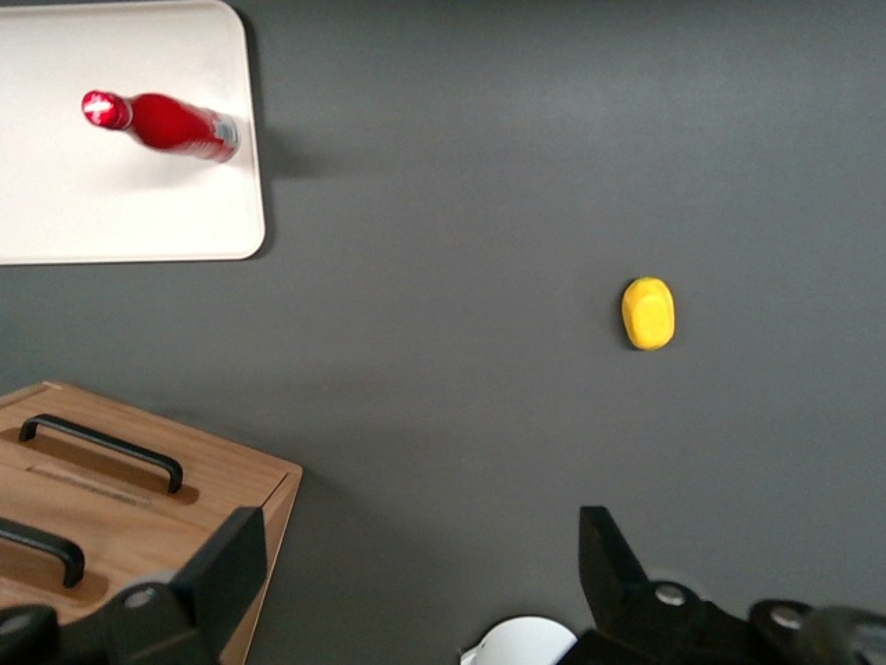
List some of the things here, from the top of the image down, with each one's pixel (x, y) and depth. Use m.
- red bottle: [161, 122], 0.450 m
- white tray: [72, 191], 0.606 m
- yellow oval object: [647, 304], 0.564 m
- wooden drawer box: [123, 517], 0.487 m

